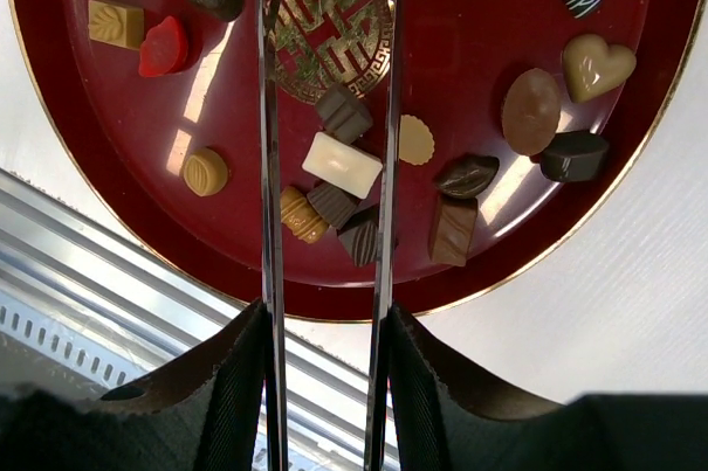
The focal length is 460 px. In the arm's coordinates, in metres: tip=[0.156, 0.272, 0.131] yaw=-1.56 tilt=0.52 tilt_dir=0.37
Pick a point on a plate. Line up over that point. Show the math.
Plate: at (478, 32)
Where the gripper would land: (368, 217)
Offset right in the image ~ 0.045 m
Offset up in the image ~ 0.089 m
Image right, in the arm's axes = (cos(yaw), sin(yaw)) = (cos(-1.56), sin(-1.56)) = (0.011, -1.000)
Image up, in the arm's axes = (-sin(yaw), cos(yaw)) = (1.000, 0.011)
Move = offset right * image right + offset up * image up = 0.045 * (0.011, -1.000) + 0.089 * (1.000, 0.011) = (0.089, -0.044) m
Goal = tip + move = (0.156, 0.272) + (0.089, -0.044) = (0.245, 0.228) m
Length of the move = sqrt(0.089**2 + (-0.044)**2) = 0.099 m
Lined up before moving (within 0.02 m)? 0.099 >= 0.02, so no
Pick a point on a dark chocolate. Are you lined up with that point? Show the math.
Dark chocolate: at (331, 202)
Where the gripper would land: (368, 217)
Offset right in the image ~ -0.019 m
Offset up in the image ~ 0.008 m
Image right, in the arm's axes = (cos(yaw), sin(yaw)) = (cos(-1.56), sin(-1.56)) = (0.011, -1.000)
Image up, in the arm's axes = (-sin(yaw), cos(yaw)) = (1.000, 0.011)
Move = offset right * image right + offset up * image up = -0.019 * (0.011, -1.000) + 0.008 * (1.000, 0.011) = (0.008, 0.019) m
Goal = tip + move = (0.156, 0.272) + (0.008, 0.019) = (0.164, 0.291) m
Length of the move = sqrt(0.008**2 + 0.019**2) = 0.021 m
Lined up (within 0.02 m)? 0.021 >= 0.02, so no
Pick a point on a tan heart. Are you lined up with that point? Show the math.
Tan heart: at (597, 67)
Where the gripper would land: (368, 217)
Offset right in the image ~ 0.096 m
Offset up in the image ~ 0.075 m
Image right, in the arm's axes = (cos(yaw), sin(yaw)) = (cos(-1.56), sin(-1.56)) = (0.011, -1.000)
Image up, in the arm's axes = (-sin(yaw), cos(yaw)) = (1.000, 0.011)
Move = offset right * image right + offset up * image up = 0.096 * (0.011, -1.000) + 0.075 * (1.000, 0.011) = (0.076, -0.095) m
Goal = tip + move = (0.156, 0.272) + (0.076, -0.095) = (0.232, 0.177) m
Length of the move = sqrt(0.076**2 + (-0.095)**2) = 0.122 m
Lined up (within 0.02 m)? 0.122 >= 0.02, so no
